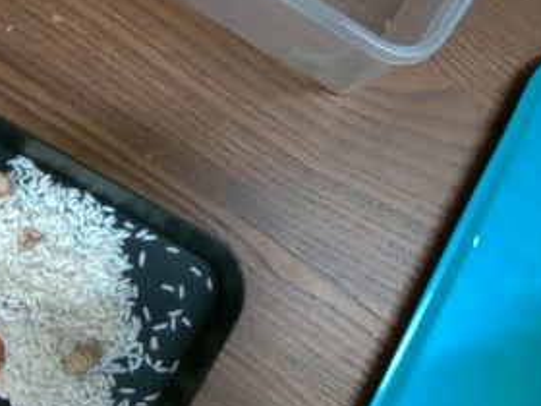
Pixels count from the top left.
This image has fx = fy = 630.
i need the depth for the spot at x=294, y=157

31.5 centimetres

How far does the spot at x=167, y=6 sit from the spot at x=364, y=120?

11.3 centimetres

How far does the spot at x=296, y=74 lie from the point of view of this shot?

31.9 centimetres

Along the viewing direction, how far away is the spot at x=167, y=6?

31.4 centimetres

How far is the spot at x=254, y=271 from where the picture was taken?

30.8 centimetres

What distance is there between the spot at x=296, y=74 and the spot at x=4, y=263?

16.3 centimetres

